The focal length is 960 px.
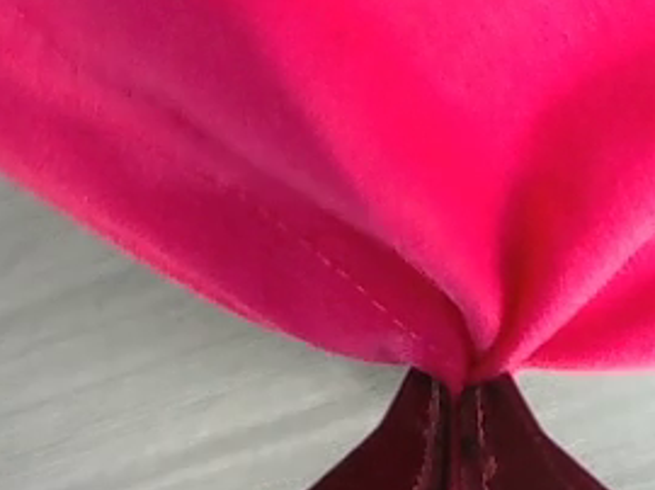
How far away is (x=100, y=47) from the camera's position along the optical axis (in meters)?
0.103

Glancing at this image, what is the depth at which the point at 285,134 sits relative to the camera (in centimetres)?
10.9

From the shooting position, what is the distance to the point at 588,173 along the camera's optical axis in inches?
4.64

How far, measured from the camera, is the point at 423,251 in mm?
122

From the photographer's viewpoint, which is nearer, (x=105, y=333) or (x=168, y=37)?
(x=168, y=37)

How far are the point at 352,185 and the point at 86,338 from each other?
5.2cm

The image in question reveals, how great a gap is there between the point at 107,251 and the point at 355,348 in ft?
0.121

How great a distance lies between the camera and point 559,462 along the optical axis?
0.310 ft

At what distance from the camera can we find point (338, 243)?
126 mm

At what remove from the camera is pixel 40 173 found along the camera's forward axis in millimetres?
114

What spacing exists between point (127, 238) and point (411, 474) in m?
0.049

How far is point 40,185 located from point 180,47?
0.026 metres

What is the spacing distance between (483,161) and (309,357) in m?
0.050

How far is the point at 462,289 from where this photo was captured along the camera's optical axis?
4.99 inches

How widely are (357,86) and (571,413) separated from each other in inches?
3.80

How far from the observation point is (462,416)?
11.2cm

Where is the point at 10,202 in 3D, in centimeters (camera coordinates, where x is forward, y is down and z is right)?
(12.1, -0.5, -3.7)

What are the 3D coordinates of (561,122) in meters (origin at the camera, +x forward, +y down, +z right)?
(0.115, -0.015, 0.029)

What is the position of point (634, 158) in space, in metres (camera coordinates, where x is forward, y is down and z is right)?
(0.115, -0.011, 0.038)
